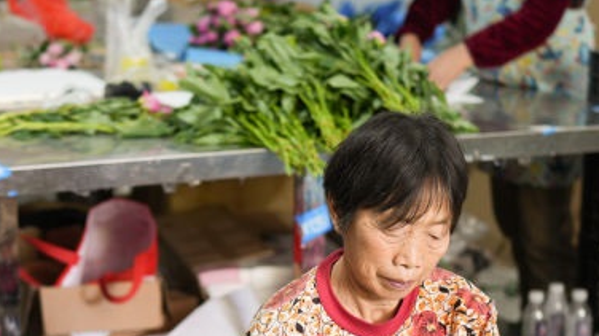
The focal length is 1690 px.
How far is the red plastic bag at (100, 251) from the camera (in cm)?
469.9
